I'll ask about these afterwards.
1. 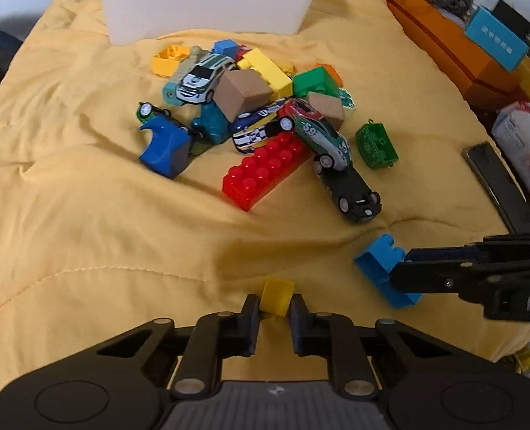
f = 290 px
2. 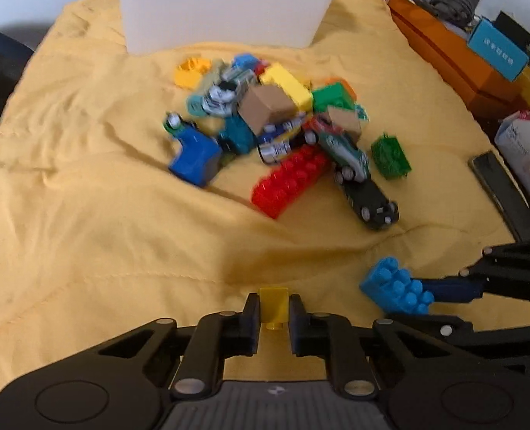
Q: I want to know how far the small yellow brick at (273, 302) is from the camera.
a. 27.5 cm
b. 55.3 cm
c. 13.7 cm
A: c
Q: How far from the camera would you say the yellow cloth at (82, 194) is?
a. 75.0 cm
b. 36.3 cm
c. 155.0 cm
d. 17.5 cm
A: d
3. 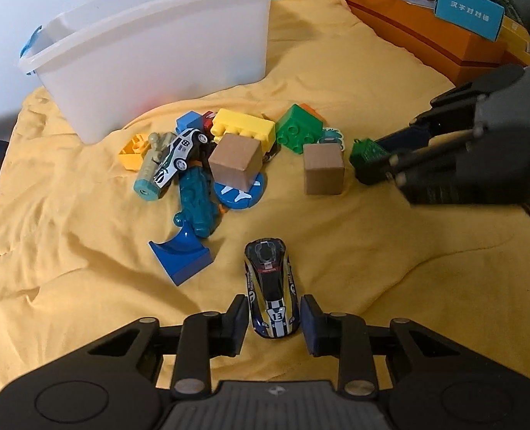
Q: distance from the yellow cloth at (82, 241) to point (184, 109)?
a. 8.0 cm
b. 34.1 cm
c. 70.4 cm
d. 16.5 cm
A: d
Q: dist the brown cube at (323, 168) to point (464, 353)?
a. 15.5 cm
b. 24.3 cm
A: a
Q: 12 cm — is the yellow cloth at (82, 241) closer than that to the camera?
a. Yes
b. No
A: b
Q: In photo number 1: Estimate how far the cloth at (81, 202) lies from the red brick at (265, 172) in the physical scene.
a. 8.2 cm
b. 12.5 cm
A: b
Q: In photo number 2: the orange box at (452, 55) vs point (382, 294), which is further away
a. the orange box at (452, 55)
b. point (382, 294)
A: a
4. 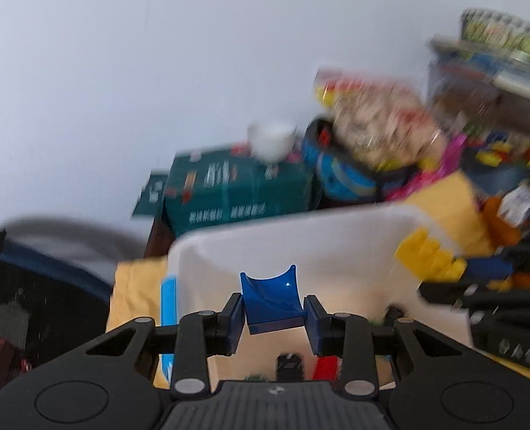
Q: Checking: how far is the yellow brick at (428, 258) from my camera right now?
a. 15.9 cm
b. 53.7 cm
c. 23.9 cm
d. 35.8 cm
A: a
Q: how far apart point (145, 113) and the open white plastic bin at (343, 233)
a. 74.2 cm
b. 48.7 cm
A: b
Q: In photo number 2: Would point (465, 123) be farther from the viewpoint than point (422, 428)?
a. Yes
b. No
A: a
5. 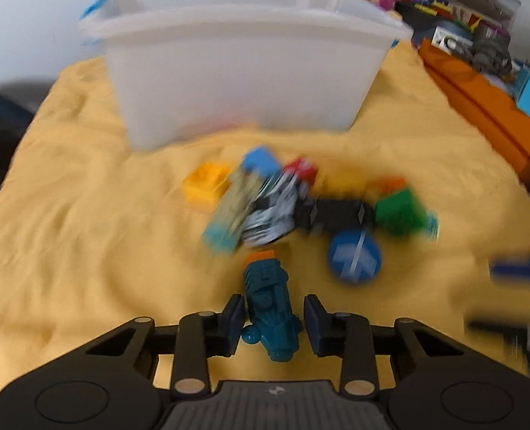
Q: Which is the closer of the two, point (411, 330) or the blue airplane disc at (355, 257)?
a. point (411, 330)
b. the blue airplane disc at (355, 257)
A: a
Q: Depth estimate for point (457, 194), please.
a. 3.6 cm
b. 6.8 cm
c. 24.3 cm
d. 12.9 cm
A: c
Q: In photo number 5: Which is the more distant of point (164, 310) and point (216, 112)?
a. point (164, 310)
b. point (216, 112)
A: b
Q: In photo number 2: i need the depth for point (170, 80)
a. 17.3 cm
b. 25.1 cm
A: b
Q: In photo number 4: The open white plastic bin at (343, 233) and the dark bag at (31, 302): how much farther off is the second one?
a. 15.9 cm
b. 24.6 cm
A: b
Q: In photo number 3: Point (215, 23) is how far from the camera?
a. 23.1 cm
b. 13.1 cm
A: a
